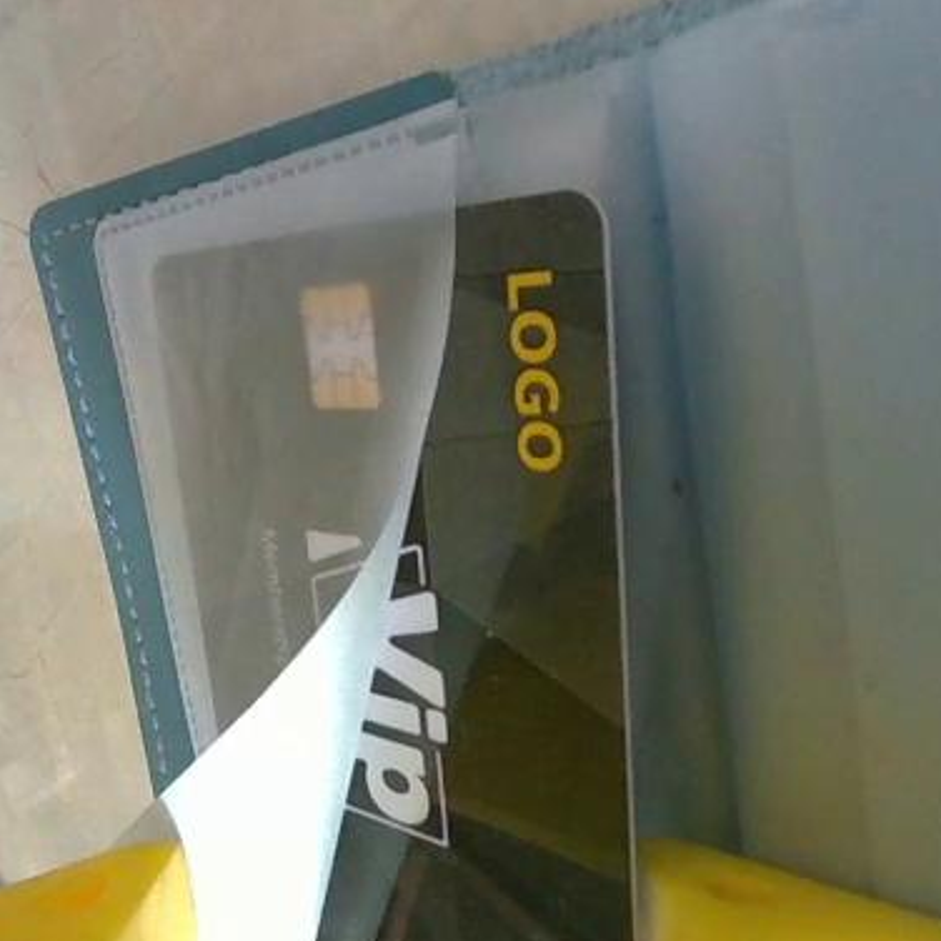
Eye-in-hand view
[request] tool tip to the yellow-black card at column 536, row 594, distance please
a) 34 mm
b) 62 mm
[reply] a
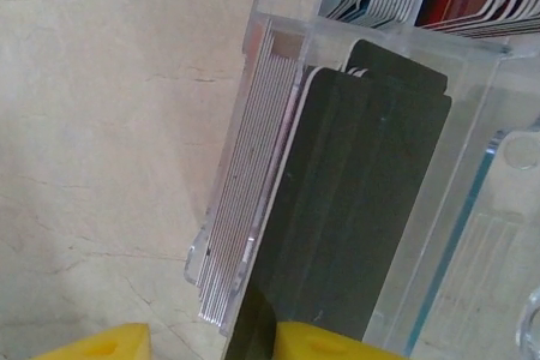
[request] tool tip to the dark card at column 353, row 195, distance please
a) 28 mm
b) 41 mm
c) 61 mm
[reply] b
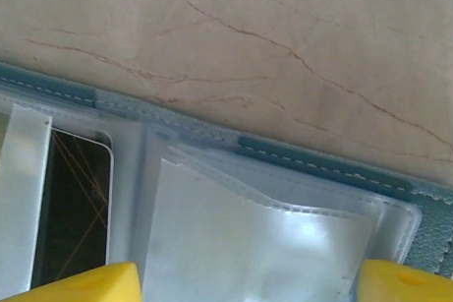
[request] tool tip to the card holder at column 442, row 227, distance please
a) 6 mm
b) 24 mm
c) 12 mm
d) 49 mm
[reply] d
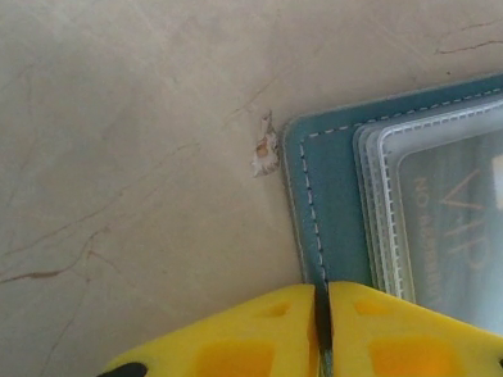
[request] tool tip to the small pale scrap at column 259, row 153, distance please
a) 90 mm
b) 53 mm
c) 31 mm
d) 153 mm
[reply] c
